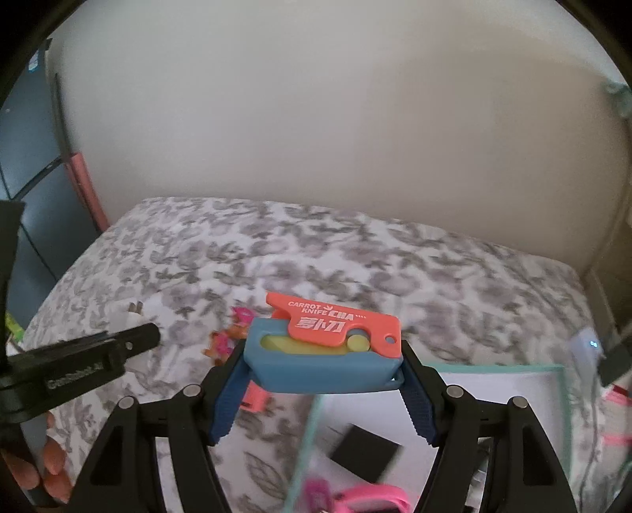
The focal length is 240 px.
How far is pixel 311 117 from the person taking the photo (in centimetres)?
38.3

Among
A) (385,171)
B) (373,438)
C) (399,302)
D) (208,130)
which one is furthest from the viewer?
(208,130)

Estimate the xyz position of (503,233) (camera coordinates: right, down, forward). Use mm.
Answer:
(362, -89, 376)

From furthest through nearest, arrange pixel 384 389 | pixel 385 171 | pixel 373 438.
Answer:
pixel 385 171 → pixel 373 438 → pixel 384 389

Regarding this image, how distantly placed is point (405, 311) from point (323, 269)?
0.132 meters

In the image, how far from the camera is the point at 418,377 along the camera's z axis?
8.3cm

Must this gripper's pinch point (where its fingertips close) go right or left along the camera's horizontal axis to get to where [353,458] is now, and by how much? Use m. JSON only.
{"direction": "right", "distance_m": 0.026}

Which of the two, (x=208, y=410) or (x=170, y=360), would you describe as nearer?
(x=208, y=410)

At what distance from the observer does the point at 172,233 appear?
474 millimetres

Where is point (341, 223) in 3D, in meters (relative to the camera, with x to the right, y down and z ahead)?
(0.037, -0.099, 0.427)

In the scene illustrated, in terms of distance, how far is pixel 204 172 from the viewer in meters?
0.557

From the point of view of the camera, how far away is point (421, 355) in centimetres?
24.4

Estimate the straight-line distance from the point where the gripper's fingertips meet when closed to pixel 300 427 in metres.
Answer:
0.134

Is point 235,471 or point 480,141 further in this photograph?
point 480,141

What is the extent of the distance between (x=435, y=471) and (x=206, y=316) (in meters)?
0.324

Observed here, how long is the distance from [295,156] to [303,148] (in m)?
0.026

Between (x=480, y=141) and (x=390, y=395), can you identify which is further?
(x=480, y=141)

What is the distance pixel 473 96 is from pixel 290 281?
420 millimetres

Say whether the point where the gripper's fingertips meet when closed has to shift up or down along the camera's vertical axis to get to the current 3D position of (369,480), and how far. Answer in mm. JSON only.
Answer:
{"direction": "down", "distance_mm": 124}

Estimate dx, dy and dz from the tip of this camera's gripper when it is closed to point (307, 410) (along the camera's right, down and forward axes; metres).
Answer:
(-0.014, 0.095, 0.087)

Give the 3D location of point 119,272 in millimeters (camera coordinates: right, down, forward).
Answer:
(-444, -14, 403)

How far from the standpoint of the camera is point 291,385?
0.096 meters

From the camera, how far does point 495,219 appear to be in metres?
0.370

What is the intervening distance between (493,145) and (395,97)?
7.36 inches

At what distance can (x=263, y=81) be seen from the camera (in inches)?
13.86

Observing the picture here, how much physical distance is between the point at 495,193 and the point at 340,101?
0.325 metres

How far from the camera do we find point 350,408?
212 mm
